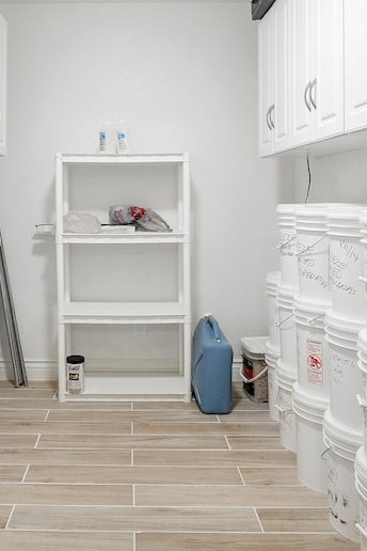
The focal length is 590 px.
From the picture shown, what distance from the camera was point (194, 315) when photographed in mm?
4171

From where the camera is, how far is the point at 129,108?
12.8 ft

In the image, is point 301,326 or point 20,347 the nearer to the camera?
point 301,326

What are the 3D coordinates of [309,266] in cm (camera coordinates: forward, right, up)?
(266, 55, 5)

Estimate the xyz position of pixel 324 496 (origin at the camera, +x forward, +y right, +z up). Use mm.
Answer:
(2660, 574, -892)

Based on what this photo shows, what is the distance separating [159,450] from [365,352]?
145 cm

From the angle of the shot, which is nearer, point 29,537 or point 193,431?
point 29,537

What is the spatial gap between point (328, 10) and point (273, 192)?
1.83 metres

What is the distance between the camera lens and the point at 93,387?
3.83 m

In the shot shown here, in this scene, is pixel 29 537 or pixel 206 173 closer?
pixel 29 537

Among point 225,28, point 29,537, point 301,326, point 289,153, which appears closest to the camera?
point 29,537

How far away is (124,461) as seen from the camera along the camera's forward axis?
9.53 feet

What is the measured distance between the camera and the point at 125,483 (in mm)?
2701

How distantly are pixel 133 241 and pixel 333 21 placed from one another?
1.80 meters

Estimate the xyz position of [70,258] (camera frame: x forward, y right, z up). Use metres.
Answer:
(3.99, -0.77, 0.12)

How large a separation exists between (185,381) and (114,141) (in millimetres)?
1592

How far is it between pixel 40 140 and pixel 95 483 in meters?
2.26

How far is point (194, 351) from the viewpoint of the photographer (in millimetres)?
3789

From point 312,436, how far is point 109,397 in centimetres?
146

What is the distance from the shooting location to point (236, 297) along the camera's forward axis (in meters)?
4.15

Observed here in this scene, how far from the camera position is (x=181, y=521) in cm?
241

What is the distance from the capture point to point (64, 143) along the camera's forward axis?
3.92 metres

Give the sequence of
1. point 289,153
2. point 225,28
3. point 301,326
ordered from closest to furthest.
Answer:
1. point 301,326
2. point 289,153
3. point 225,28
